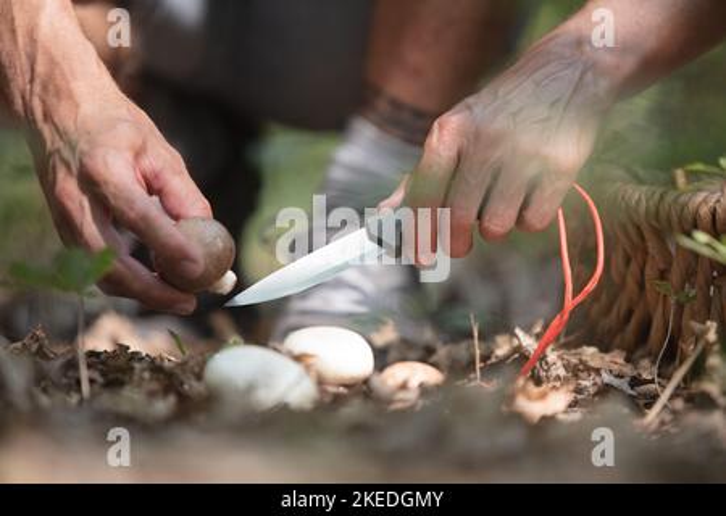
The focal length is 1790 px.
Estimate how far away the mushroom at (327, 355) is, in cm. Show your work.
Edges: (282, 350), (372, 350)
Actual size ≈ 4.5 cm
Apparent size = 372 - 282 = 90 px
Depth = focal length × actual size / apparent size = 1790 × 4.5 / 90 = 89.5 cm
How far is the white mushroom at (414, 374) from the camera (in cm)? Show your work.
Edges: (377, 377), (443, 373)
Actual size ≈ 3.3 cm
Apparent size = √((443 - 377)² + (377 - 373)²) = 66 px
Depth = focal length × actual size / apparent size = 1790 × 3.3 / 66 = 89.5 cm
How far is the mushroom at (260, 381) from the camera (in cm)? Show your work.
Edges: (203, 373), (318, 390)
Actual size ≈ 5.1 cm
Apparent size = √((318 - 203)² + (390 - 373)²) = 116 px
Depth = focal length × actual size / apparent size = 1790 × 5.1 / 116 = 78.7 cm
